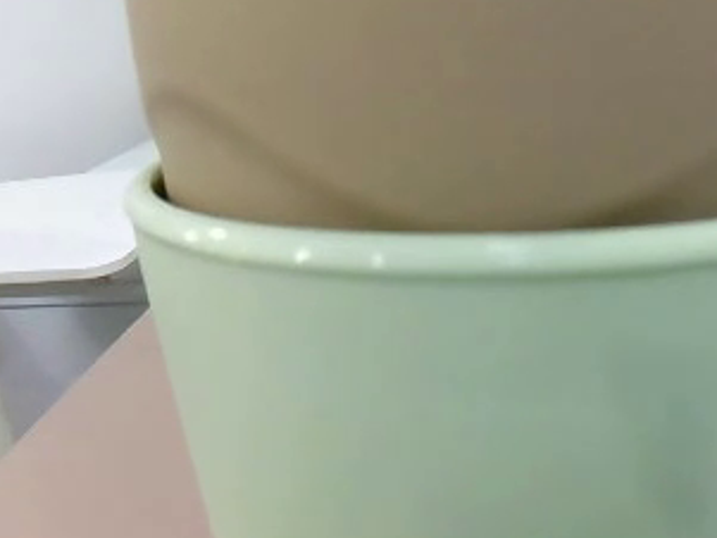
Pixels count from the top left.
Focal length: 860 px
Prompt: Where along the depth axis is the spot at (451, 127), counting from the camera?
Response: 5.5cm

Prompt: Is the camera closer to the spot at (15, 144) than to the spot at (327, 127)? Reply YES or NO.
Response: NO

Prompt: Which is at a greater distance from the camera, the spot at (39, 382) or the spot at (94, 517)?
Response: the spot at (39, 382)

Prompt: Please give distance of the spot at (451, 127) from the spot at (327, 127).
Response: 0.8cm

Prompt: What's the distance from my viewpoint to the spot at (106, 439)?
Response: 63.5cm

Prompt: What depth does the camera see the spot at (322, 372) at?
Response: 6.1cm

